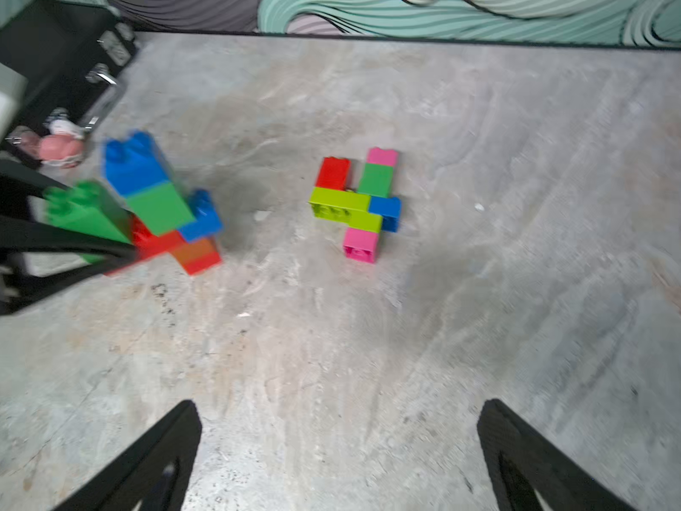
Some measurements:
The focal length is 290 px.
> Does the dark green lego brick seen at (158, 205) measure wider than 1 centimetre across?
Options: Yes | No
Yes
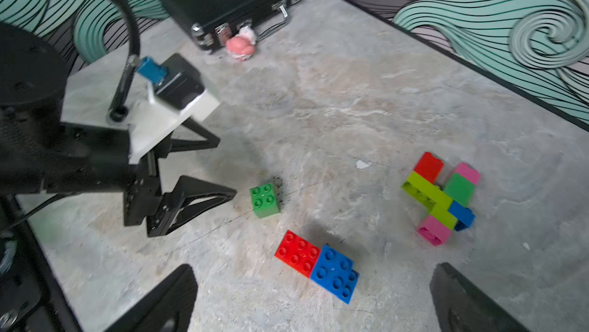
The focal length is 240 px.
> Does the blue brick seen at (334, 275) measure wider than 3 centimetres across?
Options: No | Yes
Yes
